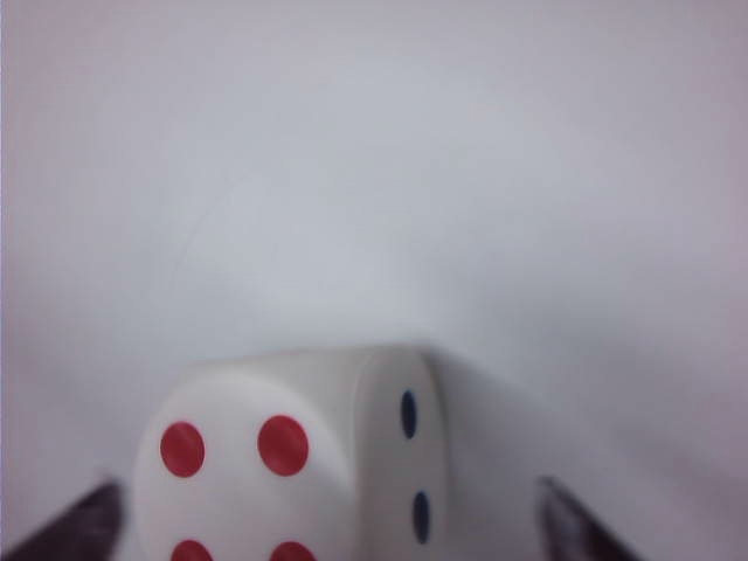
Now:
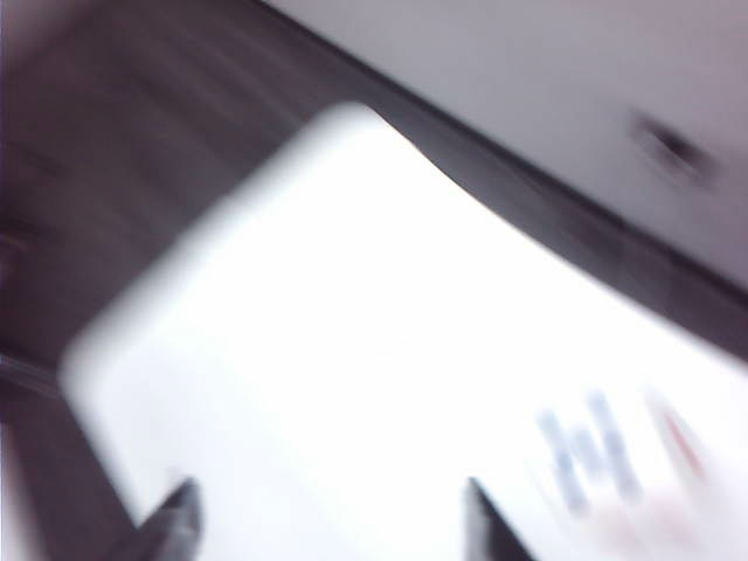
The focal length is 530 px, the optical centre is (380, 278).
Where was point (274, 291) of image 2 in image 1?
out of view
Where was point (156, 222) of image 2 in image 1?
out of view
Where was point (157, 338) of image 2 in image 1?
out of view
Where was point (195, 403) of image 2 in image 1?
out of view
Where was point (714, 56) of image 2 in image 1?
out of view
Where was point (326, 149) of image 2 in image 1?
out of view
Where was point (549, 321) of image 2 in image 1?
out of view
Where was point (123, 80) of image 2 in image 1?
out of view
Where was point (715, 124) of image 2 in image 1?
out of view
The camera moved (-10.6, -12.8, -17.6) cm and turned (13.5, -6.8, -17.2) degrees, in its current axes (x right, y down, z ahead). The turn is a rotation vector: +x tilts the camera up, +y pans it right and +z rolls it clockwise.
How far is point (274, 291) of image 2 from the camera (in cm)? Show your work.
In image 1: out of view, so can't triangulate
Depth ≈ 61.7 cm
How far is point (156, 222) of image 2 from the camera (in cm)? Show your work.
In image 1: out of view, so can't triangulate
Depth ≈ 152.6 cm
